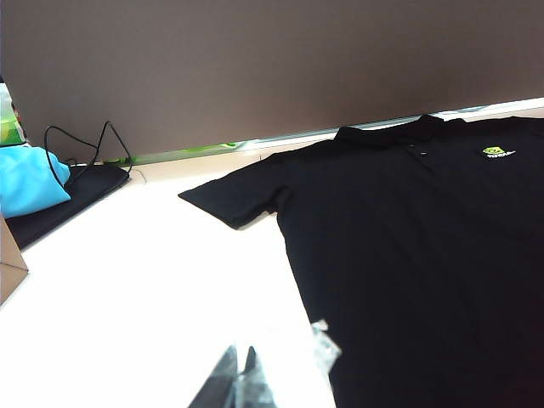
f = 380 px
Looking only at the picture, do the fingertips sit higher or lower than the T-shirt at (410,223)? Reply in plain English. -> In the picture, the fingertips appear lower than the T-shirt at (410,223).
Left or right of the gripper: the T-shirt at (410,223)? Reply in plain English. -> Compared with the jaws, the T-shirt is off to the right.
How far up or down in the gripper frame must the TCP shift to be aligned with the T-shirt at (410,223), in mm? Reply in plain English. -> The up/down move of the end effector in its own frame that lines it up with the T-shirt at (410,223) is 156 millimeters down.
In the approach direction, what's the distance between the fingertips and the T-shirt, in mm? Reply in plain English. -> Along the gripper's pointing direction, the T-shirt lies ahead of the fingertips by 318 millimeters.
